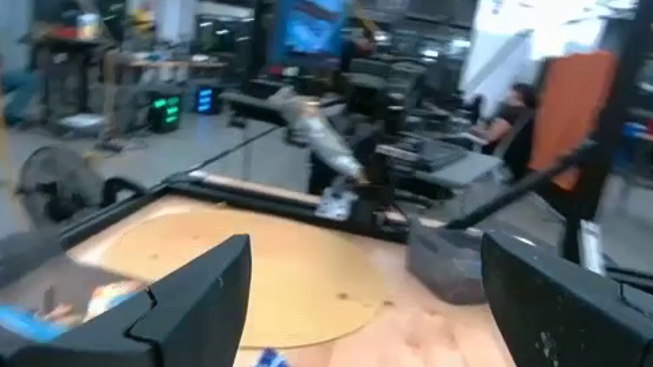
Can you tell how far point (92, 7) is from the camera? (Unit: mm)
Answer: 4234 millimeters
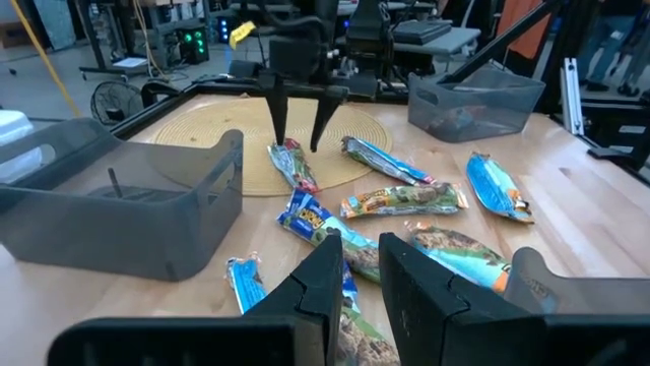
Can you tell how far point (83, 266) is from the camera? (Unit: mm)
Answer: 266 millimeters
